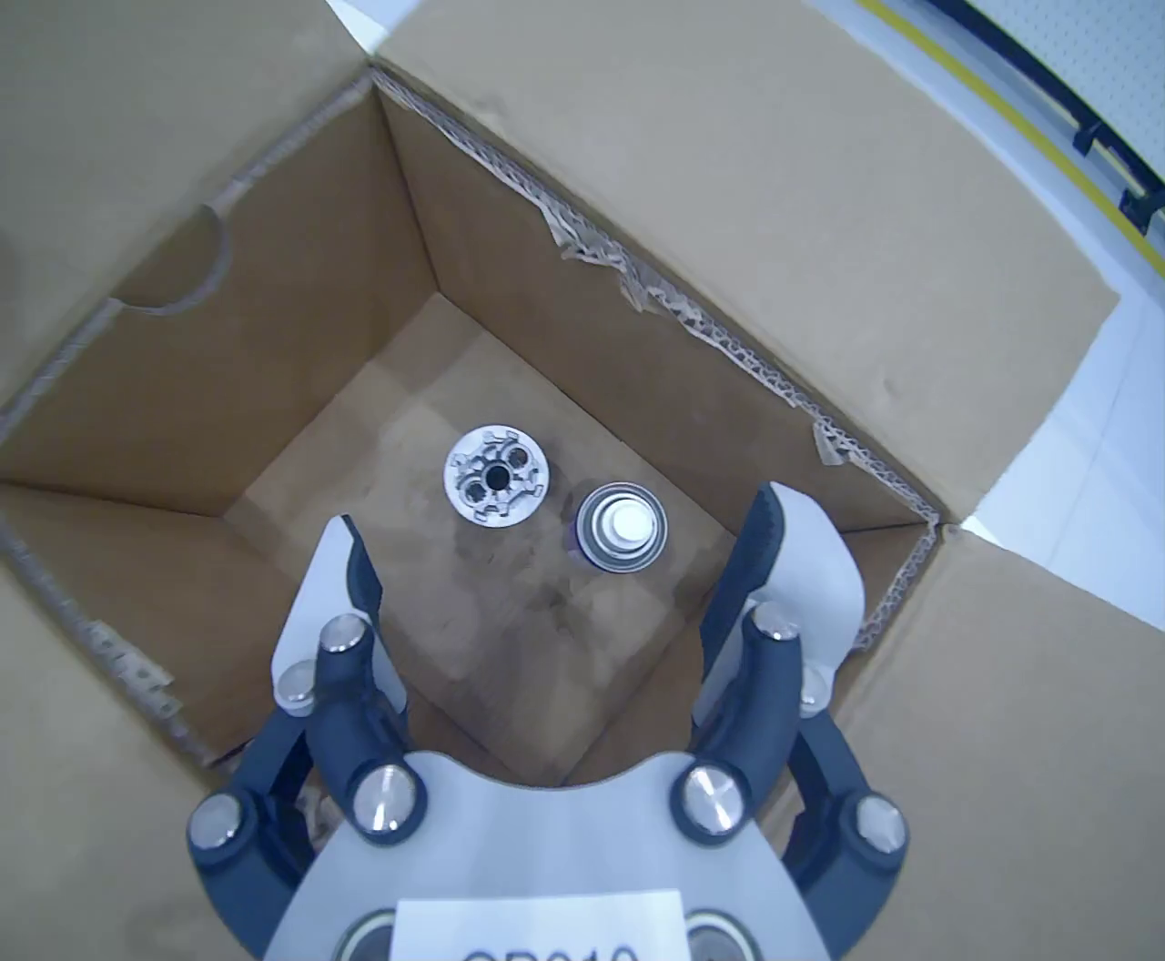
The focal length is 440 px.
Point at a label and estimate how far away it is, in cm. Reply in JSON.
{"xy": [641, 925], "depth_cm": 4.6}
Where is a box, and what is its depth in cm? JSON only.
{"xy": [702, 251], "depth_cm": 16.4}
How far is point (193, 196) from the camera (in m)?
0.153
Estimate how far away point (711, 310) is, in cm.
16.5
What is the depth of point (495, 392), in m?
0.311
